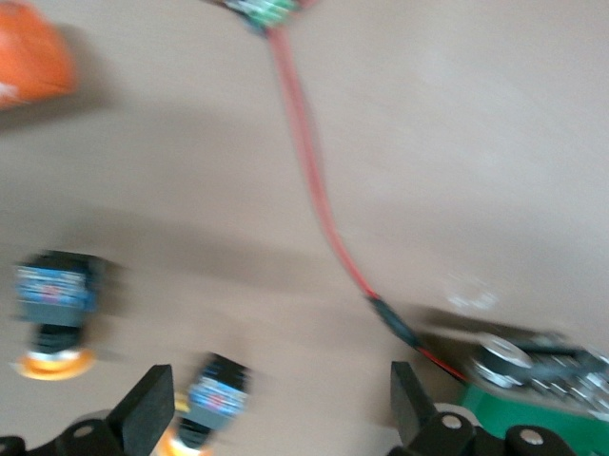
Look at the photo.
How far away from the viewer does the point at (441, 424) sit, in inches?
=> 4.1 in.
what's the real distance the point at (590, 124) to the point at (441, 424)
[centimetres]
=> 24.9 cm.
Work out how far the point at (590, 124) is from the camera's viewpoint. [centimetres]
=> 25.0 cm.
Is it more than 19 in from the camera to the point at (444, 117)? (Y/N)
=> N.
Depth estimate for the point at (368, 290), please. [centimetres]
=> 27.5 cm.
